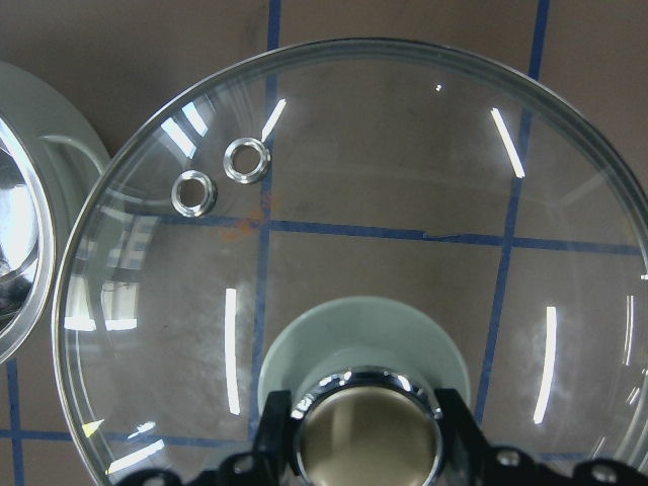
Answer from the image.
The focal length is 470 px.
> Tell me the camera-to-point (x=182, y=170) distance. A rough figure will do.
20 cm or so.
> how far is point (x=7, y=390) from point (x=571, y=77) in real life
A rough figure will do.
63 cm or so.
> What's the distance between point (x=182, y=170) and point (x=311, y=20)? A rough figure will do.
approx 26 cm
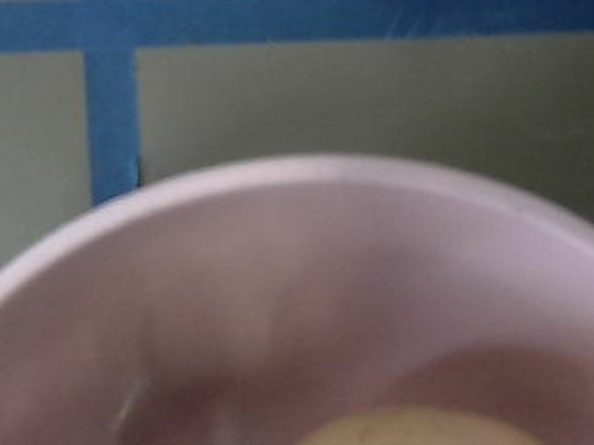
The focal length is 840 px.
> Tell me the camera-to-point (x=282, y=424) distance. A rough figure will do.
16 cm or so.
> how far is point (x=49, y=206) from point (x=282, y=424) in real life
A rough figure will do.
6 cm or so.
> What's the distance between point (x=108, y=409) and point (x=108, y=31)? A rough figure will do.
approx 7 cm
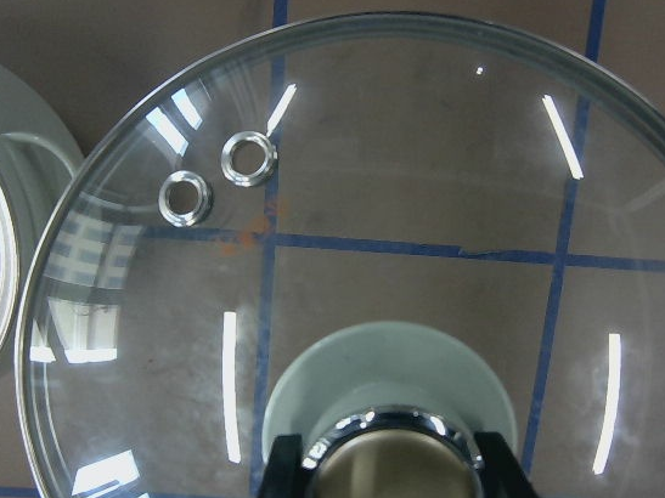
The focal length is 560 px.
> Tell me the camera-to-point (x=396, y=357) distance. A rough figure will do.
16 cm or so.
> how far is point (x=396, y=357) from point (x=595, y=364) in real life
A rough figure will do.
31 cm or so.
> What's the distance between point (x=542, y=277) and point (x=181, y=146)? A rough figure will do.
approx 33 cm
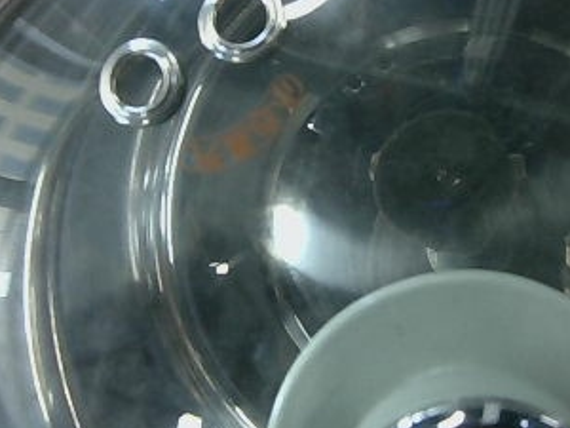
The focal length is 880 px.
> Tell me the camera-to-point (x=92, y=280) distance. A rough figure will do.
23 cm or so.
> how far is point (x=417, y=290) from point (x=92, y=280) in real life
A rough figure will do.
10 cm or so.
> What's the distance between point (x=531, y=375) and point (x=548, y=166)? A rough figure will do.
approx 13 cm
